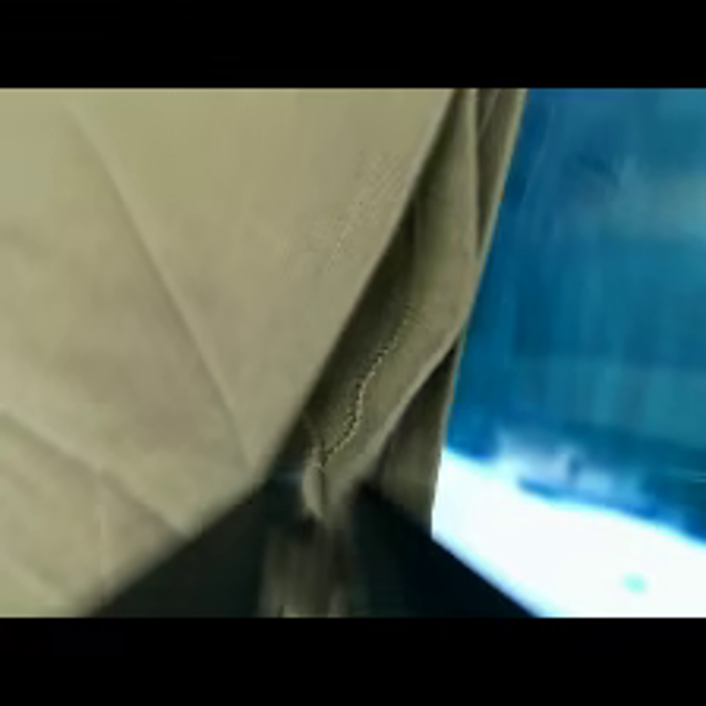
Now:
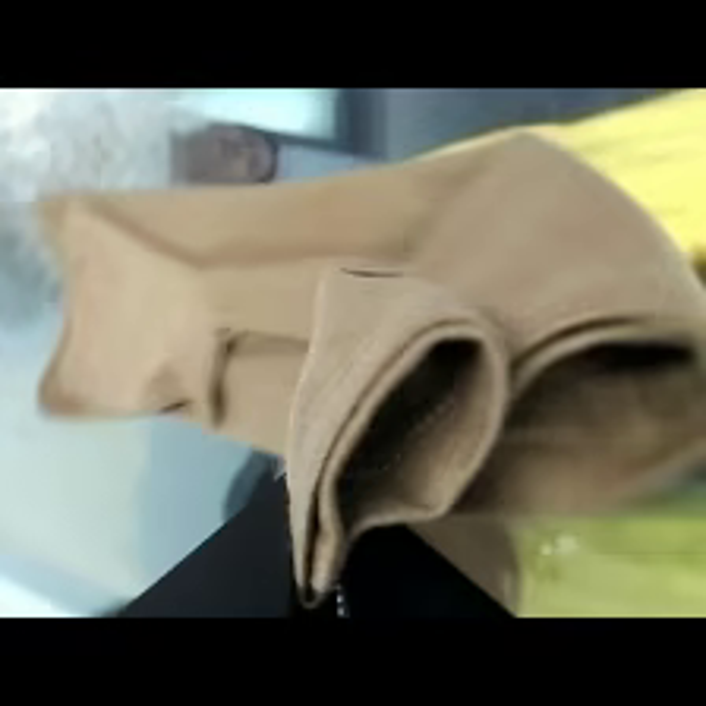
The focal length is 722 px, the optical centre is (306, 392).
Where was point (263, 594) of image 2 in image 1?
on the gripper
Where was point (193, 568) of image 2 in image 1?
on the gripper
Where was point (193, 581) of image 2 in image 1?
on the gripper
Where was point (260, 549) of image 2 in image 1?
on the gripper
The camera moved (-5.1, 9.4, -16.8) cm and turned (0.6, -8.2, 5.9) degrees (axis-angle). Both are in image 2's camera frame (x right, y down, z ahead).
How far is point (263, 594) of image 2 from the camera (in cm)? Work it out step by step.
Same point in image 1: it moves with the camera, so can't triangulate
Depth: about 10.7 cm
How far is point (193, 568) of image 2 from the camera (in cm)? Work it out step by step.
Same point in image 1: it moves with the camera, so can't triangulate
Depth: about 11.3 cm
